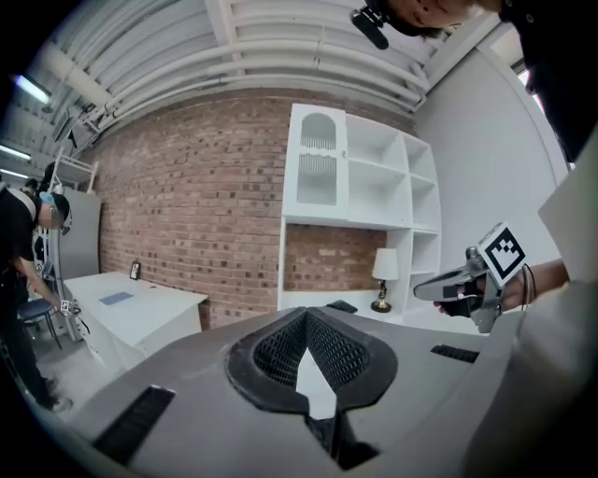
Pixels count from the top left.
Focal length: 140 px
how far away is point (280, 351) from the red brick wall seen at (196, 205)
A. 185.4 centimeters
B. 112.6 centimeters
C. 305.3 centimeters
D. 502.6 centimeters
B.
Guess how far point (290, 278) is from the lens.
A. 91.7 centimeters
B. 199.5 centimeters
A.
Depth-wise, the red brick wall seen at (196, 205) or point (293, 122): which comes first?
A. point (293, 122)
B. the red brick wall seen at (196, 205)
A.
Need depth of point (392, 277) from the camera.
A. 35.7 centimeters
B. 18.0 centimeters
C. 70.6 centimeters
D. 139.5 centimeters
C.
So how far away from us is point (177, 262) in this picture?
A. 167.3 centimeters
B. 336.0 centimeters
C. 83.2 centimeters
C.
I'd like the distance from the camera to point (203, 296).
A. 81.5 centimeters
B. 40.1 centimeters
A.
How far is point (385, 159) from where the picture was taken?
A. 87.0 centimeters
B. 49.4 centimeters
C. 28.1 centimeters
A.
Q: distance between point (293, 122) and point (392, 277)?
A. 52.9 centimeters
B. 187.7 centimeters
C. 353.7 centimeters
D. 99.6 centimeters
D.
